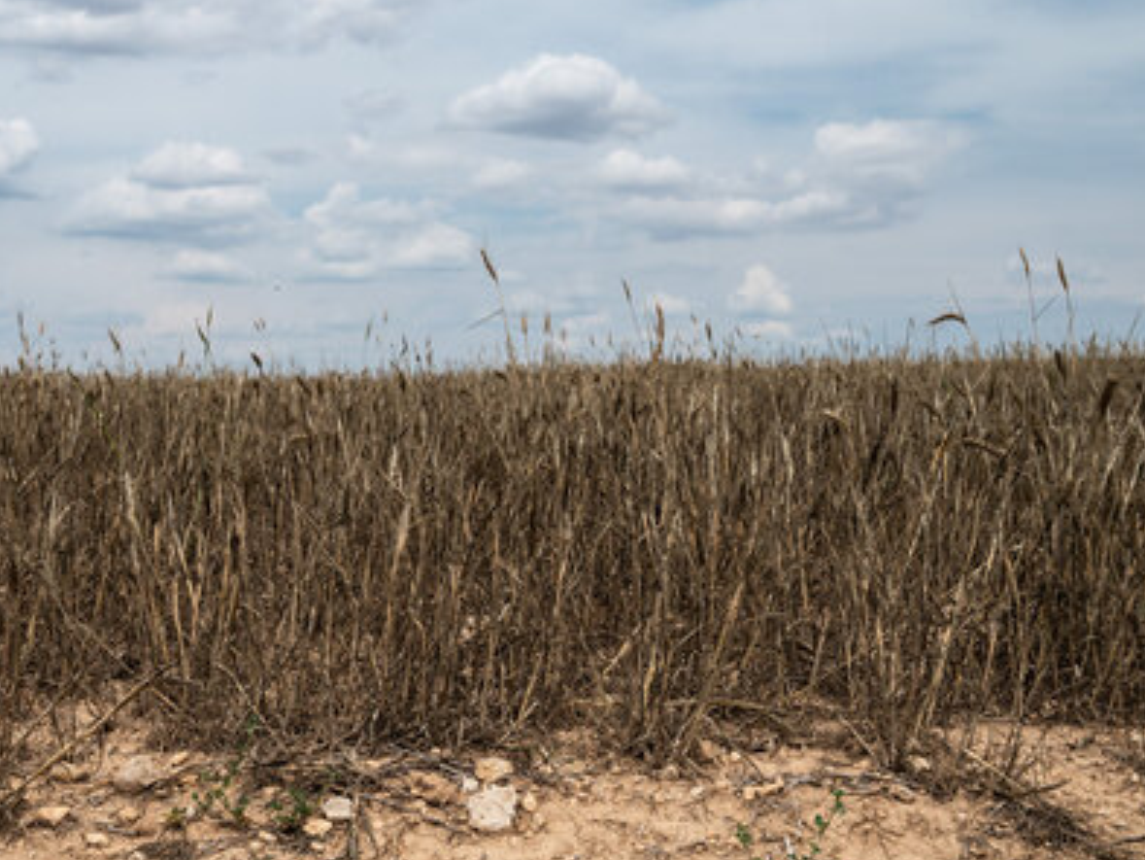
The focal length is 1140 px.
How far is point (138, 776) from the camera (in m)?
2.79
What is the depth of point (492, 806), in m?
2.68
